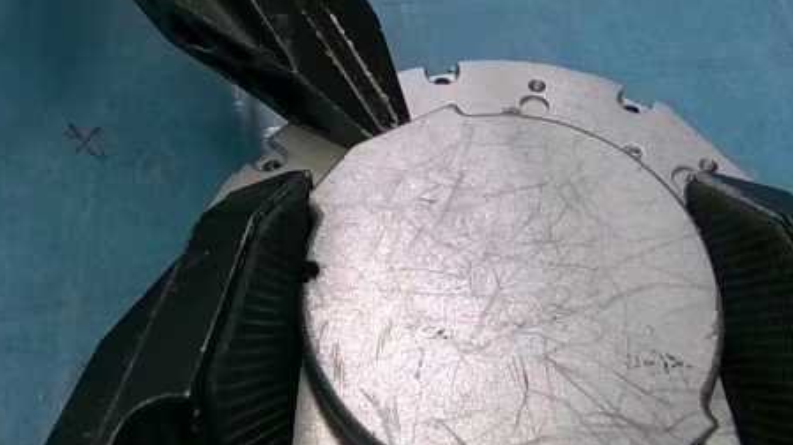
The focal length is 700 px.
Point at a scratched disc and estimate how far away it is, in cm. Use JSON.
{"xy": [513, 304], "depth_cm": 8.3}
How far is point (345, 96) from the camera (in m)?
0.103
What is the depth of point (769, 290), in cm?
7.8
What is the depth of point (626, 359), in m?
0.079
